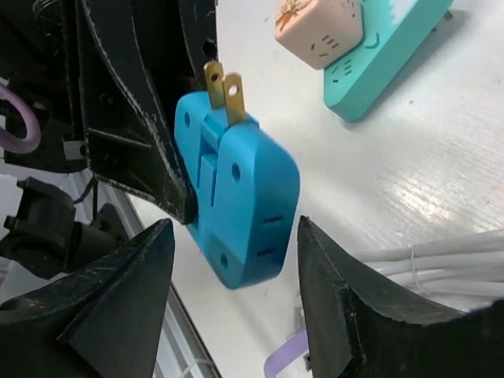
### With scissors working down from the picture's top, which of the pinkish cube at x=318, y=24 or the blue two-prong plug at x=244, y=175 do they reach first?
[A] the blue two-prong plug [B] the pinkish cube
[B]

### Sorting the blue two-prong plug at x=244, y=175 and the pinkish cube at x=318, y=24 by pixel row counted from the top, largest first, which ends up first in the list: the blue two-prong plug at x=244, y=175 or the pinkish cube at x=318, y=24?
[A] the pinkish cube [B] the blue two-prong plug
[B]

